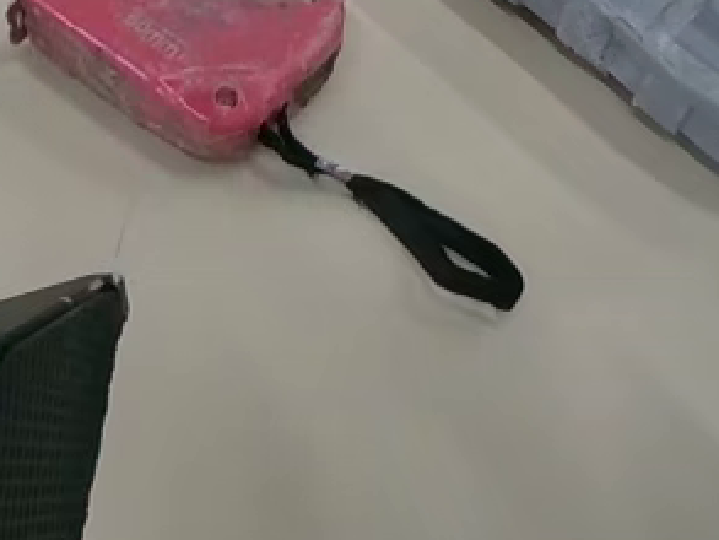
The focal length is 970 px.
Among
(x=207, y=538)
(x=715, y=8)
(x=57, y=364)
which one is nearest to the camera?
(x=57, y=364)

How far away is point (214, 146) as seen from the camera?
0.194 metres

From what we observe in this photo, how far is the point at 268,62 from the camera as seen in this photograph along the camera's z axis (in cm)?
19.6

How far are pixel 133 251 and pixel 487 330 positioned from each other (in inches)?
2.76

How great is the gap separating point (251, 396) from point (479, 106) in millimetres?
89

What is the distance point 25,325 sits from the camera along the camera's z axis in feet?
0.264

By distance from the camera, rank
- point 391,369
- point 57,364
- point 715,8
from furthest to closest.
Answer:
point 715,8 → point 391,369 → point 57,364

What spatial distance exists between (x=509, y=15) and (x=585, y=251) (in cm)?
7.0

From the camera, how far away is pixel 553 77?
22.9 centimetres

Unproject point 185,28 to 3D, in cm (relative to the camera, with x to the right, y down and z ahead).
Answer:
(-3.6, -5.0, 19.6)

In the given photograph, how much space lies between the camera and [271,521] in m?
0.164

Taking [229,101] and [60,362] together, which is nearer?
[60,362]

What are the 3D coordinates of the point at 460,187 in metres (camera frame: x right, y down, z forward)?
(0.021, -0.018, 0.207)

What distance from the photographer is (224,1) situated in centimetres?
20.2

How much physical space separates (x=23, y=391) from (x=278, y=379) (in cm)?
10.1

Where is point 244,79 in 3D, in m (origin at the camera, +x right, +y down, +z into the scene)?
(-0.023, -0.038, 0.193)

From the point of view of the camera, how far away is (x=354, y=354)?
18.2cm

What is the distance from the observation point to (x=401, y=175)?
0.678ft

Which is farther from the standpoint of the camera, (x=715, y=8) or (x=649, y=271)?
(x=715, y=8)

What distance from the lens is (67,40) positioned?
7.83 inches

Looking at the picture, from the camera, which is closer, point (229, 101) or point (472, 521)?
point (472, 521)

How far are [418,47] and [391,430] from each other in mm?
97

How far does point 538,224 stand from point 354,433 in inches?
2.48
